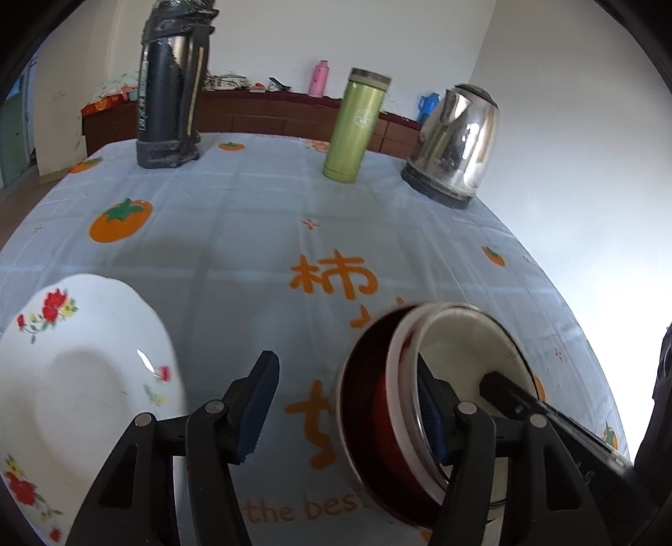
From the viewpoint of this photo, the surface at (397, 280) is 25.0 cm away.
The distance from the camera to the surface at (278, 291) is 20.4 cm.
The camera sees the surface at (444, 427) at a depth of 6.9 cm.
